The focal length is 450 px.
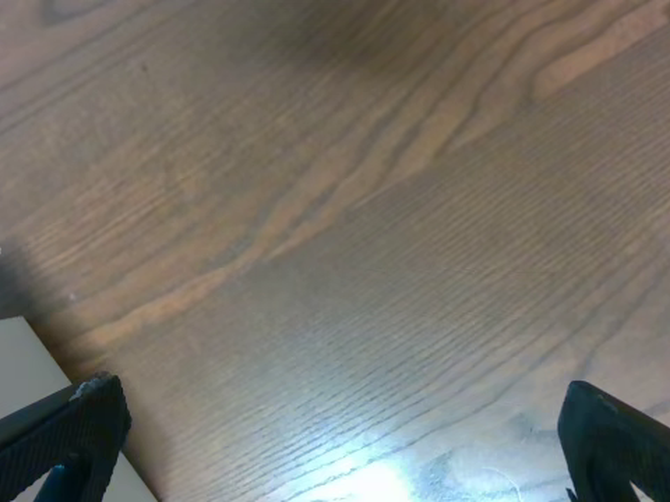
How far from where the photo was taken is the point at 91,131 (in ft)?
1.145

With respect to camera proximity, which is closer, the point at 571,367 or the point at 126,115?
the point at 571,367

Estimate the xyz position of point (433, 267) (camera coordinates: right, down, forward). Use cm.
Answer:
(6.9, 1.1, 32.0)

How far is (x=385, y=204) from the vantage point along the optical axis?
12.73 inches

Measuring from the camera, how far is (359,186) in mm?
326

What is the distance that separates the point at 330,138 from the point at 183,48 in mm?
133

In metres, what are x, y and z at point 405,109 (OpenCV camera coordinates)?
(0.050, -0.101, 0.322)

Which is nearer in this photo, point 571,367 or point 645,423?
point 645,423

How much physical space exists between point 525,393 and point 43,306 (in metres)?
0.366

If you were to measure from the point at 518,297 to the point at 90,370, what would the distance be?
324 millimetres

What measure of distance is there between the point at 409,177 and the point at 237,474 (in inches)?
9.92

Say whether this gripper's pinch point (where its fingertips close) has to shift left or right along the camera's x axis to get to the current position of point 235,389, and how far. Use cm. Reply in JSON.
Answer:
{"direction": "left", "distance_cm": 7.4}

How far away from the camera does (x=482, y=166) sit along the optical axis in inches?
12.44

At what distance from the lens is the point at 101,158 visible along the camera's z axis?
0.348 metres

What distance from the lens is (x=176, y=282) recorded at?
0.341 meters

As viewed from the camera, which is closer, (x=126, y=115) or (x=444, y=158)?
(x=444, y=158)

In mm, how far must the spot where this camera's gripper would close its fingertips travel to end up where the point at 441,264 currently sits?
238

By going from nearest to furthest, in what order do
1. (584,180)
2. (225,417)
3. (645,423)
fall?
1. (645,423)
2. (584,180)
3. (225,417)

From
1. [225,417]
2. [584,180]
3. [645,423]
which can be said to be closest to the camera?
[645,423]

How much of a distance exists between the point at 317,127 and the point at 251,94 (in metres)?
0.056

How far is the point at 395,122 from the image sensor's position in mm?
323

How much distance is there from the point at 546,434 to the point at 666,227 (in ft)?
0.533

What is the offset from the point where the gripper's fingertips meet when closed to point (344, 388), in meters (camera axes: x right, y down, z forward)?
(0.006, 0.065, 0.232)

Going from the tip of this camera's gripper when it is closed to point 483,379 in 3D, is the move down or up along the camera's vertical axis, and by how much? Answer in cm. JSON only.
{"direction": "down", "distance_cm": 5.6}

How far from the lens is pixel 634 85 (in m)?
0.305

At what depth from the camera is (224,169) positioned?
337 millimetres

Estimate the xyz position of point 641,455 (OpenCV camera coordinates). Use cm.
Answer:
(4.7, 3.2, 6.9)
